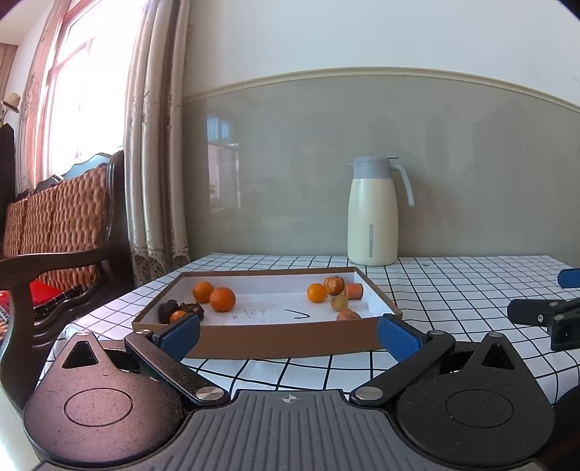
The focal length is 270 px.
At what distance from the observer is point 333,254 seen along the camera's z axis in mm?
802

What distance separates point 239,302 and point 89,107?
1.533m

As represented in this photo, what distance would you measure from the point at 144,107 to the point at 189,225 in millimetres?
445

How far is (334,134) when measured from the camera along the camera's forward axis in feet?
2.414

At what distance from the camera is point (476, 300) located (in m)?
0.411

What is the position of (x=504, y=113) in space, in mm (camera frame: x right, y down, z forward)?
(683, -438, 575)

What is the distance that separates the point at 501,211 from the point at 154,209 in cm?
108.4

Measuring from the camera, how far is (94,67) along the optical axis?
1.024m

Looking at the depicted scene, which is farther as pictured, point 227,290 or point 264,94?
point 264,94

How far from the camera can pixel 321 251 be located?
0.809 m

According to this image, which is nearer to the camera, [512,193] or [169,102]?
[512,193]

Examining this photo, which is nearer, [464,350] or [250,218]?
[464,350]

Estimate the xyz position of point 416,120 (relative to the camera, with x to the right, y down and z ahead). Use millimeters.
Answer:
(368, -379, 666)

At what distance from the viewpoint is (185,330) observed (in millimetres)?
119

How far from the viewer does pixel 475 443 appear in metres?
0.036

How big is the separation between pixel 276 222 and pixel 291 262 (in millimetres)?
156

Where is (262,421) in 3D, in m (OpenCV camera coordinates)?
(-0.006, 0.038, 0.052)

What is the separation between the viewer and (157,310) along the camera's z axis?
0.365 m

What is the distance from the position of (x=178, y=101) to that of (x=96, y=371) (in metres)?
0.928

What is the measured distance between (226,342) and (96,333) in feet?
0.762

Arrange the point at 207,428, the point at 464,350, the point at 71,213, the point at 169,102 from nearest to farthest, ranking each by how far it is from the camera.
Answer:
the point at 207,428 → the point at 464,350 → the point at 169,102 → the point at 71,213

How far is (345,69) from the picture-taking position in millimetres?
683

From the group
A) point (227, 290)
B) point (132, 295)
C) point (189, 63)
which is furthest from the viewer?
point (189, 63)
